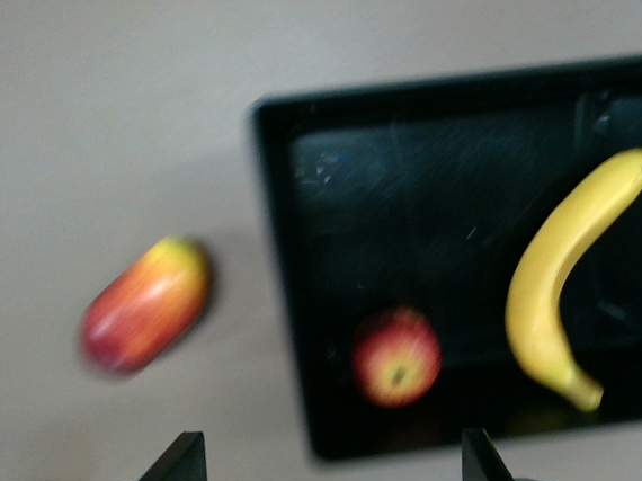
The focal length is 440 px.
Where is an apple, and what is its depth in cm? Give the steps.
Pixel: (397, 348)
Edges: (380, 312), (410, 403)
Size in the image = sqrt((410 - 380)**2 + (403 - 312)**2) = 96 px
Actual size ~ 7.4 cm
Distance from the camera = focal length * actual size / size in the image = 440 * 7.4 / 96 = 33.9 cm
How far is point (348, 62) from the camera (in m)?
0.32
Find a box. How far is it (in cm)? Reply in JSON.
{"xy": [411, 192], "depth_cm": 34.8}
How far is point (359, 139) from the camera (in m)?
0.33
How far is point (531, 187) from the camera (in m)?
0.35
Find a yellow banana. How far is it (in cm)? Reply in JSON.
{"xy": [606, 192], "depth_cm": 32.0}
